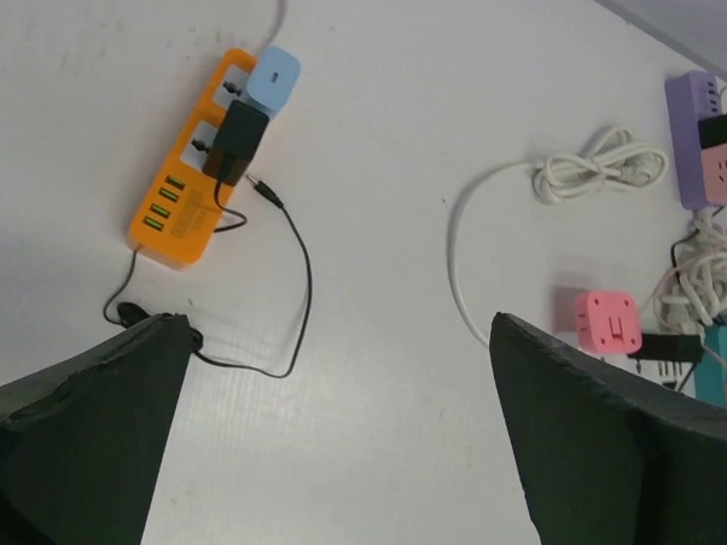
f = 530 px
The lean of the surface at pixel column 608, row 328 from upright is 87°.
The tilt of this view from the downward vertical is 26°.
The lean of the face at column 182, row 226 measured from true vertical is 88°.
